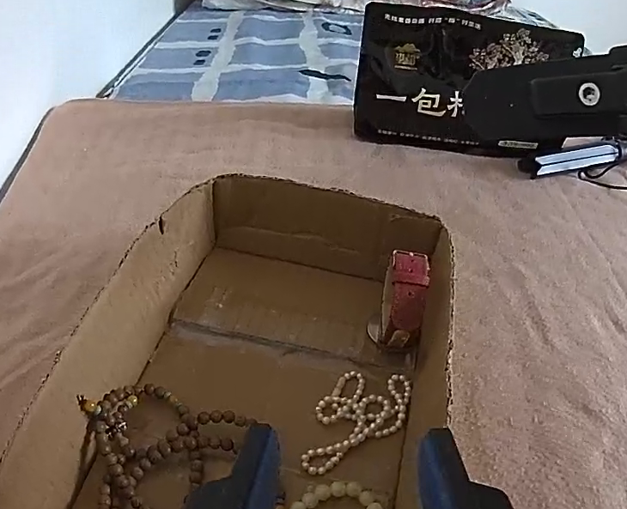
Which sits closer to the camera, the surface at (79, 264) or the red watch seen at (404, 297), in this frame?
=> red watch seen at (404, 297)
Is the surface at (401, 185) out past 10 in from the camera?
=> Yep.
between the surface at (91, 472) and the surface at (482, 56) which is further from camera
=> surface at (482, 56)
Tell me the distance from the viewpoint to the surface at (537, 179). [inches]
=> 20.5
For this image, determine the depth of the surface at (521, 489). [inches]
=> 9.8
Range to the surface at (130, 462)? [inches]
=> 9.5
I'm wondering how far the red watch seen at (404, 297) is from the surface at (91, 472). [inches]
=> 7.5
